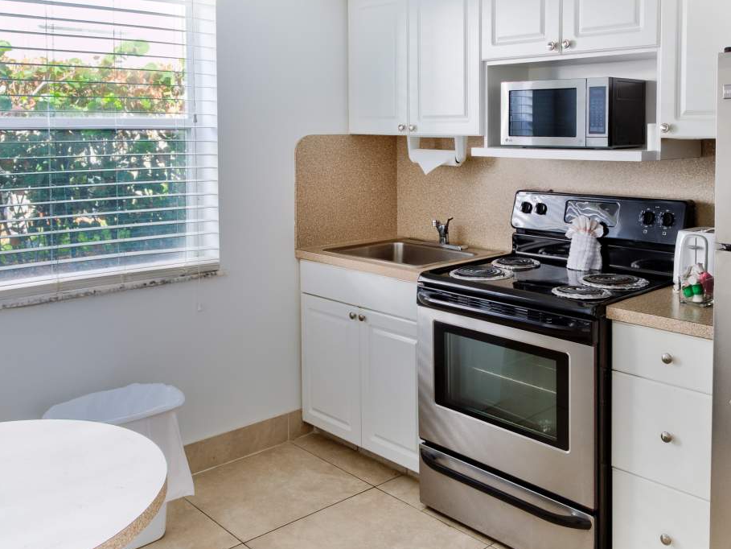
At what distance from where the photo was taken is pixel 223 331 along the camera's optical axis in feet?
11.9

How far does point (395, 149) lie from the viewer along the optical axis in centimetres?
411

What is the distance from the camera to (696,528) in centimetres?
234

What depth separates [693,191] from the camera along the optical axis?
9.57ft

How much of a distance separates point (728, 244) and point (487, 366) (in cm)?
100

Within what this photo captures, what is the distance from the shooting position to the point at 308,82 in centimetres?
376

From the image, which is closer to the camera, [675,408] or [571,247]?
[675,408]

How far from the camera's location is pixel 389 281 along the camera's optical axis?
332cm

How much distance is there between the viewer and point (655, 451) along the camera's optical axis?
2.42 meters

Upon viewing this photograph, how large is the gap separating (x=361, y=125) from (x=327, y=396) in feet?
4.03

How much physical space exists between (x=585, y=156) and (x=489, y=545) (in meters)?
1.38

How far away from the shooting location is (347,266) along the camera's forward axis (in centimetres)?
354

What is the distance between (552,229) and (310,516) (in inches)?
57.6

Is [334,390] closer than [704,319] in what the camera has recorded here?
No

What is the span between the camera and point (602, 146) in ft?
9.11

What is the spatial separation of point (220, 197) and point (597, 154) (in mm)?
1568

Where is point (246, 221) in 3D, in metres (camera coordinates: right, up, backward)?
(-0.51, 0.23, -3.64)

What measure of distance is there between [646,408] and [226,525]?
1.59 m

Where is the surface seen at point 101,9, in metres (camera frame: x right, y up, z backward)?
(-0.97, 0.98, -3.17)

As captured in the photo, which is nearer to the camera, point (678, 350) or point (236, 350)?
point (678, 350)

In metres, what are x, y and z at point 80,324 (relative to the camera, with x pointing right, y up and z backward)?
(-1.07, -0.19, -3.19)

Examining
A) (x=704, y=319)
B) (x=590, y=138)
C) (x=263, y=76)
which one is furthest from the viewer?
(x=263, y=76)

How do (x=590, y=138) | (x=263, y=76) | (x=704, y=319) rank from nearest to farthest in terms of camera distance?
(x=704, y=319), (x=590, y=138), (x=263, y=76)
